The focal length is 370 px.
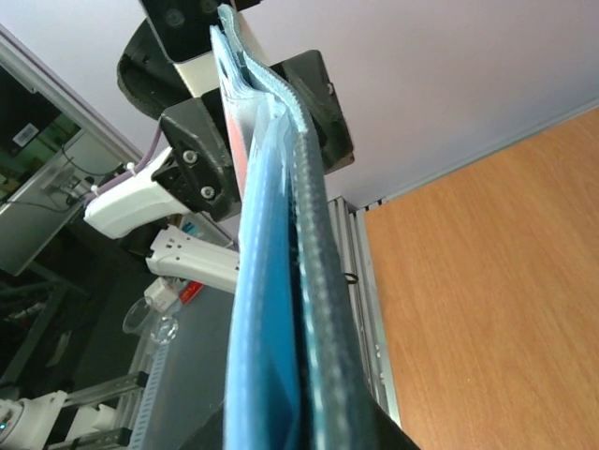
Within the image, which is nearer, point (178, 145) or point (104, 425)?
point (178, 145)

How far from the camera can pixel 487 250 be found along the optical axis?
21.37 inches

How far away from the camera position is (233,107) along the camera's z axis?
0.410 ft

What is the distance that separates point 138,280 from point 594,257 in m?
3.075

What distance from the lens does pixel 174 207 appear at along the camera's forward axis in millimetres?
389

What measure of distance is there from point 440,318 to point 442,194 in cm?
24.2

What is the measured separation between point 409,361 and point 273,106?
1.581ft

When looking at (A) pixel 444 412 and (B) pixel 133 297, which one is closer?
(A) pixel 444 412

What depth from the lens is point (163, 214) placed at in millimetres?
413

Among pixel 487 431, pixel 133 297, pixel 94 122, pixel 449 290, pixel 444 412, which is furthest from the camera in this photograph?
pixel 133 297

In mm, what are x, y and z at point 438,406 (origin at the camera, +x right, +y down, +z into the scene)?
(175, 227, 450)

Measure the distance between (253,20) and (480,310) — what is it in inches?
21.48

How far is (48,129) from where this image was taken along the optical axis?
2.502ft

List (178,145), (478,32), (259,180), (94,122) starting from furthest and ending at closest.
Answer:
(94,122) → (478,32) → (178,145) → (259,180)

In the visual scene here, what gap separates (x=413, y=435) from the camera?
0.445m

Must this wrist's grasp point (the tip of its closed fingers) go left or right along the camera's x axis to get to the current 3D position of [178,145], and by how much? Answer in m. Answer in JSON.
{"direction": "left", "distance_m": 0.063}

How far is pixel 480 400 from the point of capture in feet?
1.404

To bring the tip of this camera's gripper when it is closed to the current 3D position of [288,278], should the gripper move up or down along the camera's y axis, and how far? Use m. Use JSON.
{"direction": "up", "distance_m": 0.023}

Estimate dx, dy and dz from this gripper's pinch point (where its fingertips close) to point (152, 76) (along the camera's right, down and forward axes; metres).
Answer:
(-0.102, -0.136, 0.162)

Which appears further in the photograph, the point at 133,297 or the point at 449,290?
the point at 133,297

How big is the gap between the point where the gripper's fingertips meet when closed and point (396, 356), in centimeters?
47.6

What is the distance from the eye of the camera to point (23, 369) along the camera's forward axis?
282.3 centimetres

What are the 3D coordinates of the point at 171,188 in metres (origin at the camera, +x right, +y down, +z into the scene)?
(-0.124, -0.033, 0.363)

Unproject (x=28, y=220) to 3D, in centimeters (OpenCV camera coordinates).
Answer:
(-58.1, -0.3, 78.8)

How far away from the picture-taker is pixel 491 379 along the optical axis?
0.435 meters

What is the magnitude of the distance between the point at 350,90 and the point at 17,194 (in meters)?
0.703

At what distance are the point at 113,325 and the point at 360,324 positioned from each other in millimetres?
2719
